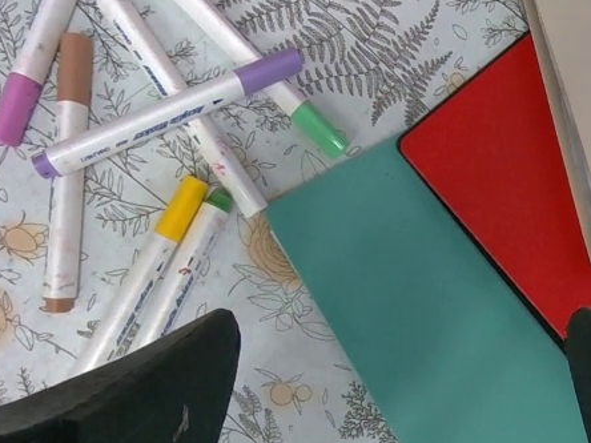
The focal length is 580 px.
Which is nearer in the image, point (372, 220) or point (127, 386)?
point (127, 386)

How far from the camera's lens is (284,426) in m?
0.289

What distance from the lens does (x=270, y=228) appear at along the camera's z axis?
292mm

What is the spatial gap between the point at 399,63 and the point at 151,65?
122 mm

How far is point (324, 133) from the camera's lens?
28.8cm

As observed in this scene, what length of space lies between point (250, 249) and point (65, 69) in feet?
0.367

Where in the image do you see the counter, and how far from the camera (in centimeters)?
(368, 4), 30.3 centimeters

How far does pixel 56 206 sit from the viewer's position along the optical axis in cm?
27.1

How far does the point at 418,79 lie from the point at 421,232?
3.23 inches

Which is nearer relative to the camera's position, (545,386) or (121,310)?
(121,310)

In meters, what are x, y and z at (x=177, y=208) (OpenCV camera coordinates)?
(-0.052, -0.006, 0.278)

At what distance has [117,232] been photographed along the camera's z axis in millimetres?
285

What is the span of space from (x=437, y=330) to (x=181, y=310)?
0.128 metres

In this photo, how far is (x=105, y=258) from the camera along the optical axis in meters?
0.283

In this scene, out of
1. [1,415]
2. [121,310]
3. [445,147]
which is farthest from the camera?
[445,147]

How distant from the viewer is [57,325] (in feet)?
0.919

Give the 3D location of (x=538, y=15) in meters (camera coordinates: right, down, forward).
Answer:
(0.132, -0.114, 0.301)

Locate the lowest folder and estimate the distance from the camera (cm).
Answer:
[434, 337], 29.3 cm

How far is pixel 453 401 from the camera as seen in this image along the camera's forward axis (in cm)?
29.1
